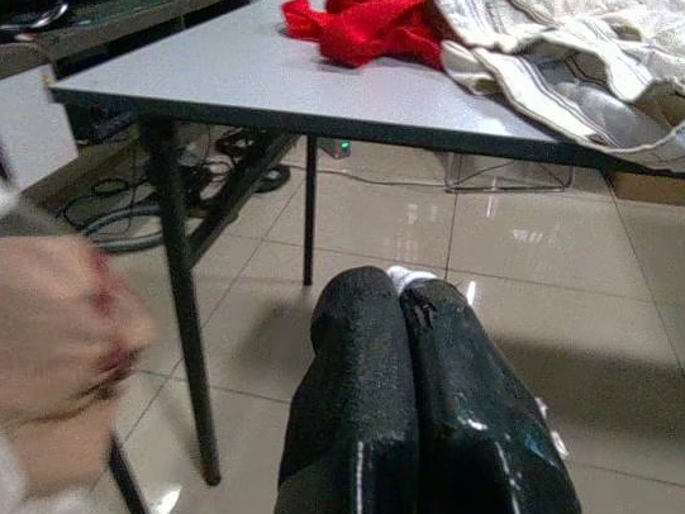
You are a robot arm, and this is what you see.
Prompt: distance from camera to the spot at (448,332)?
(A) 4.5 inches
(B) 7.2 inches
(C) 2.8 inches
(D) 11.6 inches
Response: (C)

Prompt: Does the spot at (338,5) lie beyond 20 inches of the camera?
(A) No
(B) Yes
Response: (B)

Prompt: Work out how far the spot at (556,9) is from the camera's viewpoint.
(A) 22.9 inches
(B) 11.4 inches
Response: (A)

